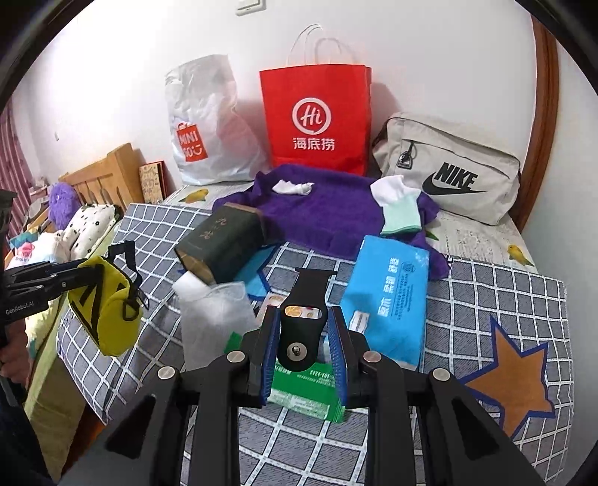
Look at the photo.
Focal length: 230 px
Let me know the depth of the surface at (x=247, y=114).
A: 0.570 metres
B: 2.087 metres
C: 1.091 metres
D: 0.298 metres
A
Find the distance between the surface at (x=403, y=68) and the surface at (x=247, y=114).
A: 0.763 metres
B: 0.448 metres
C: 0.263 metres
B
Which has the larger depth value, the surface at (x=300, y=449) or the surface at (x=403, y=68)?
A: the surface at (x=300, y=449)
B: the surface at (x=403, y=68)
B
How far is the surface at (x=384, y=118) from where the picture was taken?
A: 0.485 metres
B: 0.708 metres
A
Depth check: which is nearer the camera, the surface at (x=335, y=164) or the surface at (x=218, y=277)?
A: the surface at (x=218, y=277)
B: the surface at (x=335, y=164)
A
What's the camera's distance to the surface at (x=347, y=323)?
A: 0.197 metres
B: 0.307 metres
A
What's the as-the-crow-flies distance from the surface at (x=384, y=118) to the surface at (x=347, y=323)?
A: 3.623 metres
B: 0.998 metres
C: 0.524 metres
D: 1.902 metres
C
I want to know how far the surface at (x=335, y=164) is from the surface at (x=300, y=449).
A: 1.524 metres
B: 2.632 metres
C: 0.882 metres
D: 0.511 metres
D
